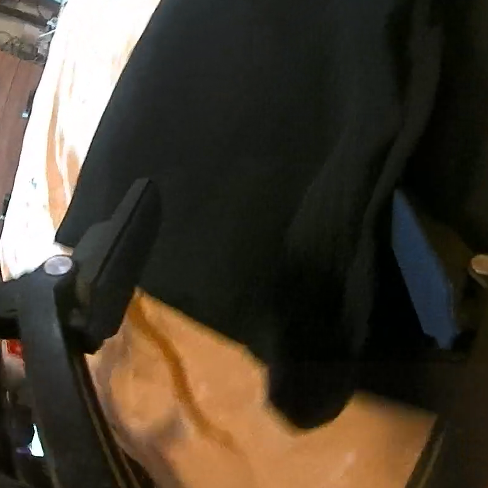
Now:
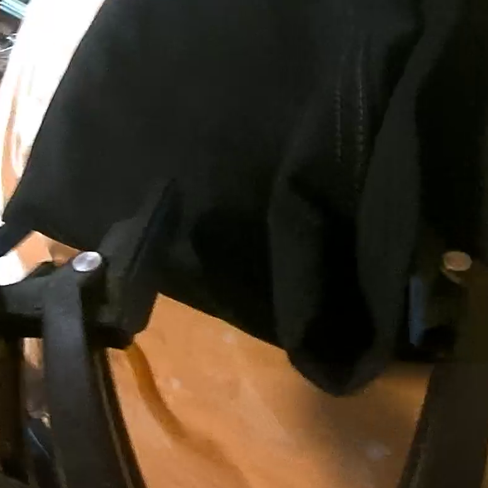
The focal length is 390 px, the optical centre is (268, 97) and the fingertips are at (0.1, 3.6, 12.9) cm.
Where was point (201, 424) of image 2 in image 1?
[222, 421]
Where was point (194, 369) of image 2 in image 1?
[220, 374]
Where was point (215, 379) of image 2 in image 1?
[237, 384]
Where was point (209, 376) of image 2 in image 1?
[232, 382]
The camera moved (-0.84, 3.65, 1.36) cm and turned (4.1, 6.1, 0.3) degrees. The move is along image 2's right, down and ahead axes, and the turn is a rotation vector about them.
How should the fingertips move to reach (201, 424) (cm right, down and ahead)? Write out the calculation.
Match in image 1: (222, 421)
Lens distortion: too large to triangulate
Depth by eye ≈ 11.0 cm
Right of the camera ≈ -2.6 cm
Down from the camera ≈ 12.8 cm
From the fingertips = (right, down, depth) - fingertips = (-2.6, 12.8, 11.0) - (0.1, 3.6, 12.9) = (-2.7, 9.2, -1.9) cm
Between the fingers? no
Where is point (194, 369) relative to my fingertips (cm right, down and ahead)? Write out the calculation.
Match in image 1: (220, 374)
Lens distortion: too large to triangulate
Depth by eye ≈ 12.5 cm
Right of the camera ≈ -3.0 cm
Down from the camera ≈ 10.8 cm
From the fingertips = (right, down, depth) - fingertips = (-3.0, 10.8, 12.5) - (0.1, 3.6, 12.9) = (-3.1, 7.2, -0.4) cm
Between the fingers? no
